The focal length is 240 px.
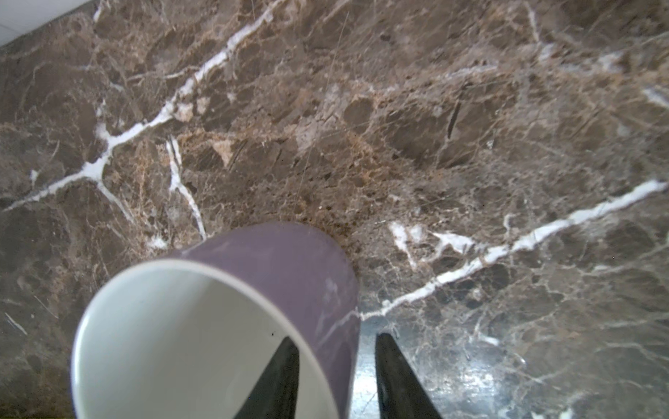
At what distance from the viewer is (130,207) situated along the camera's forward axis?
172 millimetres

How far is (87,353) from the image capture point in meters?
0.070

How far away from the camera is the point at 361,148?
135mm

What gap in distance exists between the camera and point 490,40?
116 millimetres

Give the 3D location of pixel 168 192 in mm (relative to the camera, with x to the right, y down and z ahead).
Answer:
(-111, -11, 164)

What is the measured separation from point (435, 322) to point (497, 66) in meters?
0.128

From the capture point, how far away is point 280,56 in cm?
13.8

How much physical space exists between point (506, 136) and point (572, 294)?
8.2cm

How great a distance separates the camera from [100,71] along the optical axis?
6.43 inches

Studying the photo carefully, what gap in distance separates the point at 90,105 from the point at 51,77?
0.036m

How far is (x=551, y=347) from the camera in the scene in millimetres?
127

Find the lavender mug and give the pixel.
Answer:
(284, 257)

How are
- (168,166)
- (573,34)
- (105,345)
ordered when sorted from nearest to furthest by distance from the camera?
1. (105,345)
2. (573,34)
3. (168,166)

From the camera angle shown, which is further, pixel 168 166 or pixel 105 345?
pixel 168 166

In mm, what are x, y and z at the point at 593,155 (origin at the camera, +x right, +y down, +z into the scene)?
(122, -24, 113)

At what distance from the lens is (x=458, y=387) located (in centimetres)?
14.0

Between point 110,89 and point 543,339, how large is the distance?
29.6 centimetres

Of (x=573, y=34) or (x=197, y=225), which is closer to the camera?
(x=573, y=34)
